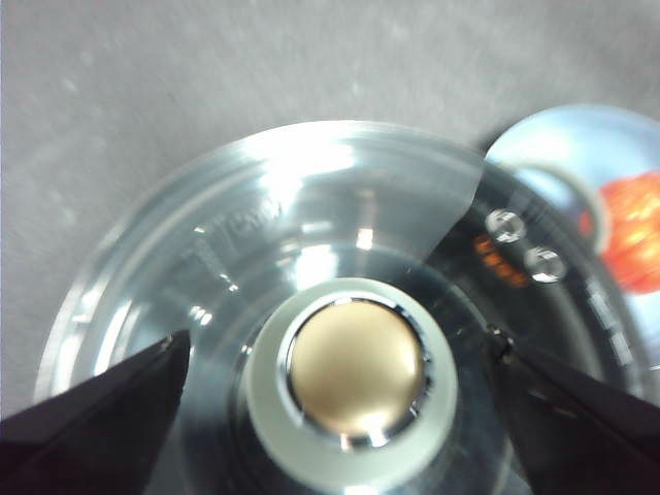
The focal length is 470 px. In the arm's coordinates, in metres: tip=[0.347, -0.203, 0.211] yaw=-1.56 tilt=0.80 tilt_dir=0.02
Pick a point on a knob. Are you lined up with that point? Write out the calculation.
Knob: at (356, 372)
Where the gripper would land if lowered straight down: (337, 344)
Gap right in the image ≈ 0.005 m
Gap up in the image ≈ -0.007 m
Image right, in the arm's axes = (cos(yaw), sin(yaw)) = (cos(-1.56), sin(-1.56)) = (0.011, -1.000)
Image up, in the arm's axes = (-sin(yaw), cos(yaw)) = (1.000, 0.011)
Move = gap right × image right + gap up × image up = 0.005 × (0.011, -1.000) + (-0.007) × (1.000, 0.011) = (-0.007, -0.005) m
Goal = tip + move = (0.347, -0.203) + (-0.007, -0.005) = (0.340, -0.208) m
Length of the move = √((-0.007)² + (-0.005)²) = 0.009 m
Lined up (within 0.02 m)? 0.009 < 0.02, so yes
